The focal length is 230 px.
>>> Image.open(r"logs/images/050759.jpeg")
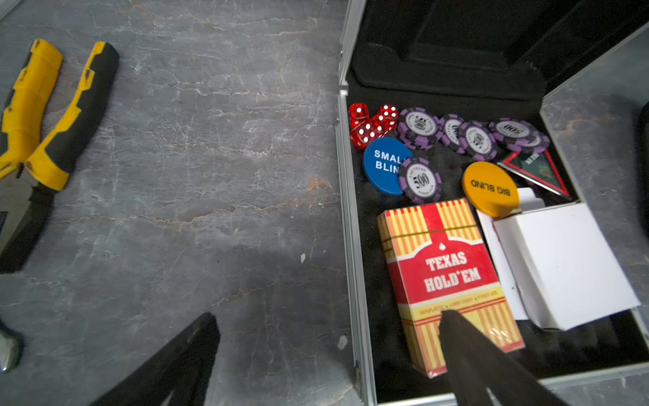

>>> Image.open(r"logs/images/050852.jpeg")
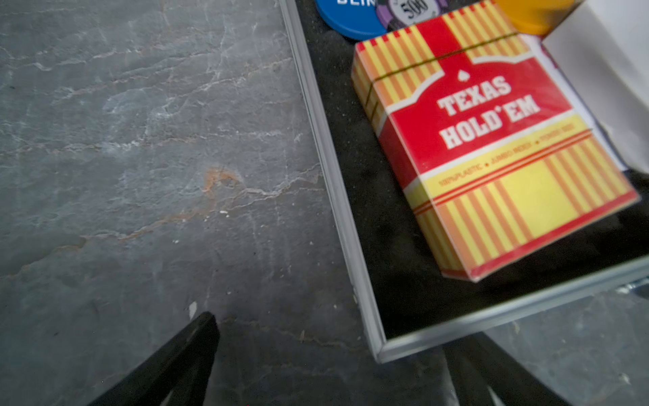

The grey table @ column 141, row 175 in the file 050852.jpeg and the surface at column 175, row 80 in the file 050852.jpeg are 5.6 cm apart.
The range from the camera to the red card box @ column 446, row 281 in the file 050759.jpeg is 14.3 cm.
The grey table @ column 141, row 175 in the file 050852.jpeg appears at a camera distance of 11.9 cm.
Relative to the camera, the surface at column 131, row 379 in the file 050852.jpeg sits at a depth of 6.1 cm.
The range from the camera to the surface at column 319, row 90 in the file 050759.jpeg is 22.9 cm.
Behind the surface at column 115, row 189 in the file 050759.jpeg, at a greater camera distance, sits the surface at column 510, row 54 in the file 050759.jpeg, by 3.0 cm.
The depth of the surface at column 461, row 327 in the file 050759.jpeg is 8.2 cm.
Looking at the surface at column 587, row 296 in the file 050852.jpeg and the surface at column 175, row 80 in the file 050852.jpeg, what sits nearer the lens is the surface at column 587, row 296 in the file 050852.jpeg.
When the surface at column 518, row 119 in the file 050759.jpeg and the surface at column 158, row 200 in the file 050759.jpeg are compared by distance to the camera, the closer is the surface at column 158, row 200 in the file 050759.jpeg.
